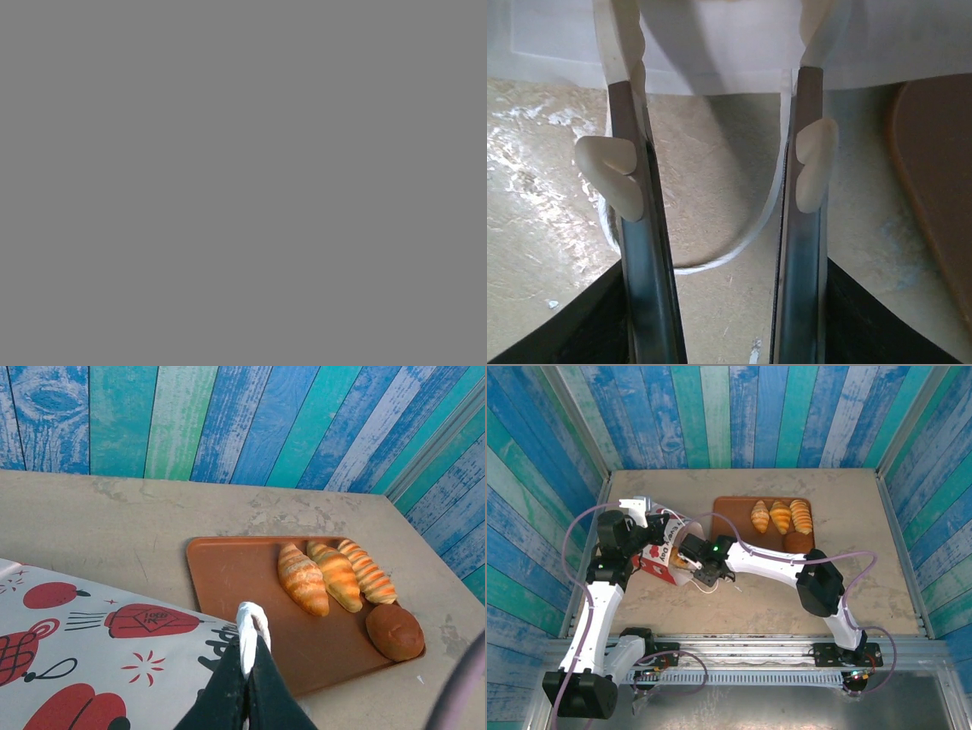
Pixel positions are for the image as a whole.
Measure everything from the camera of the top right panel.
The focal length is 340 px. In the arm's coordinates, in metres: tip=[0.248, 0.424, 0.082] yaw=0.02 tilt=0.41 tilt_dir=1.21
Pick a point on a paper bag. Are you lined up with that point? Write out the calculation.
Paper bag: at (906, 14)
Going straight down, the gripper lands at: (702, 209)
Gap right in the picture ≈ 0.095 m
Gap up in the picture ≈ 0.091 m
Picture right, in the arm's axes = (cos(yaw), sin(yaw)) = (cos(0.02), sin(0.02)) = (1.000, 0.020)
Picture up, in the arm's axes = (-sin(yaw), cos(yaw)) = (-0.020, 1.000)
Move = gap right × picture right + gap up × picture up = 0.095 × (1.000, 0.020) + 0.091 × (-0.020, 1.000) = (0.093, 0.093) m
Target = tip + move = (0.248, 0.424) + (0.093, 0.093) = (0.341, 0.517) m
Distance to move = √(0.093² + 0.093²) = 0.132 m
Lined up (within 0.02 m)? 0.132 ≥ 0.02, so no
